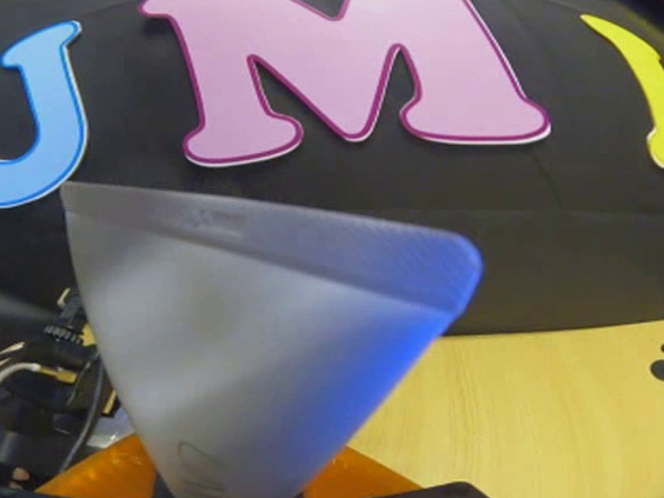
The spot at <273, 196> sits 0.370 m from the camera.
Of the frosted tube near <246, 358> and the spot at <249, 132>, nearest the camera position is the frosted tube near <246, 358>.
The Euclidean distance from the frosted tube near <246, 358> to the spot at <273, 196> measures 0.335 m.
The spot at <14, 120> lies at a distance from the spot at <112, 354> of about 0.496 m.
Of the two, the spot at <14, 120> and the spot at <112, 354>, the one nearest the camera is the spot at <112, 354>.
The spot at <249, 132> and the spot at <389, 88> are 0.152 m apart.
